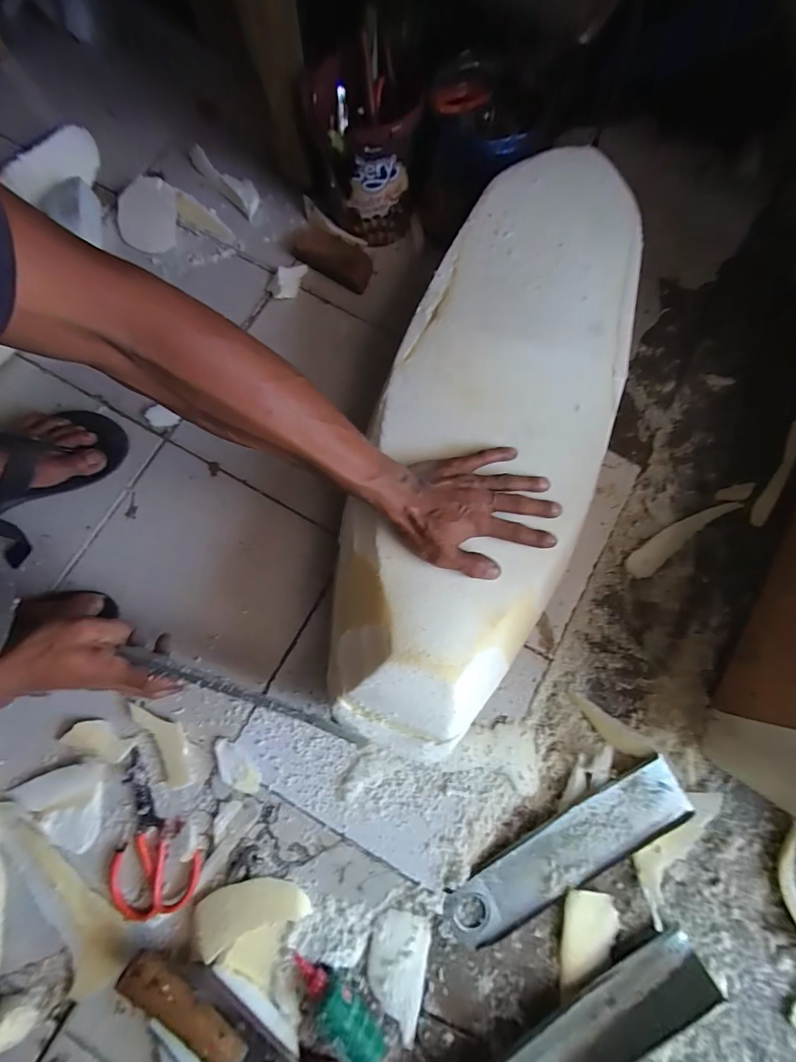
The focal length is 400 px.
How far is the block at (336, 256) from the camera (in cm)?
60.2
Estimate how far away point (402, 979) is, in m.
0.439
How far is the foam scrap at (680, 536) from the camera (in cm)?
55.6
